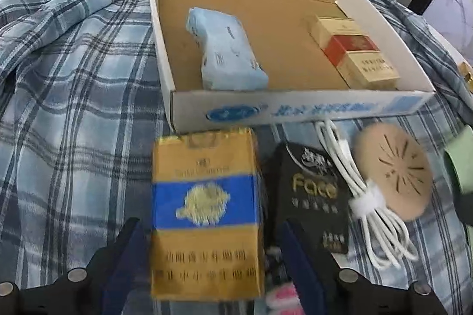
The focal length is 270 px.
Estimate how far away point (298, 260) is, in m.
0.087
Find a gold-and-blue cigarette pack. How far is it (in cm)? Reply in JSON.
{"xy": [207, 249], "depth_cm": 11.3}
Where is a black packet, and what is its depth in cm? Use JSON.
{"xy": [305, 188], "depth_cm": 13.8}
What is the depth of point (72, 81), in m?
0.171
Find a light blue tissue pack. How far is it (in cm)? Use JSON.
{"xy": [228, 67], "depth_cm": 15.4}
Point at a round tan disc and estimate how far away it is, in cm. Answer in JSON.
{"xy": [390, 159], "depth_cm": 16.5}
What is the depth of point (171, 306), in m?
0.121
